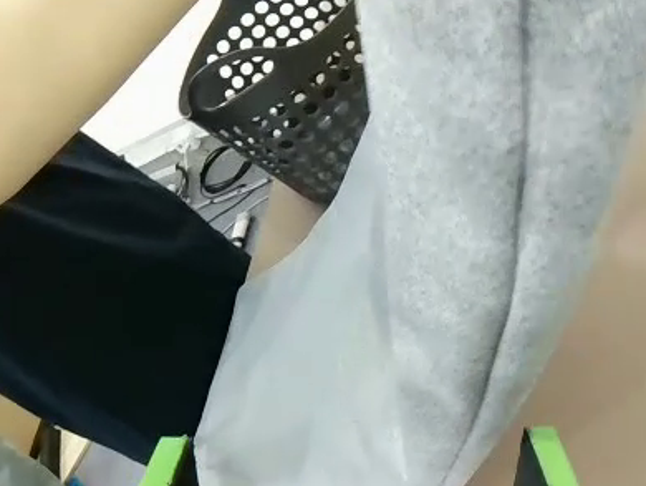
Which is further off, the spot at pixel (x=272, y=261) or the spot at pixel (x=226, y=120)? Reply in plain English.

Of the pair the spot at pixel (x=272, y=261) and the spot at pixel (x=226, y=120), the one farther out is the spot at pixel (x=272, y=261).

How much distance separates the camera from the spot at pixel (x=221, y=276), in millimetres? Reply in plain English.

From where the picture was taken, the spot at pixel (x=221, y=276) is about 693 mm away.

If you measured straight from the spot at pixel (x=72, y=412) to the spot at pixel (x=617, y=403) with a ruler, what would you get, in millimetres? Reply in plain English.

A straight line from the spot at pixel (x=72, y=412) to the spot at pixel (x=617, y=403) would be 516 mm long.

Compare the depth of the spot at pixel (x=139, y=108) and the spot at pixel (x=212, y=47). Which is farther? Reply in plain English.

Comparing the spot at pixel (x=212, y=47) and the spot at pixel (x=139, y=108), the more distant object is the spot at pixel (x=139, y=108).

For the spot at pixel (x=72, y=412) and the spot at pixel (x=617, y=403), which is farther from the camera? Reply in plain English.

From the camera's viewpoint, the farther of the spot at pixel (x=72, y=412) and the spot at pixel (x=617, y=403) is the spot at pixel (x=72, y=412).

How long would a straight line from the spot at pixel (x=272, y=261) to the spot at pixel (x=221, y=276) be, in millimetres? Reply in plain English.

The spot at pixel (x=272, y=261) and the spot at pixel (x=221, y=276) are 64 mm apart.

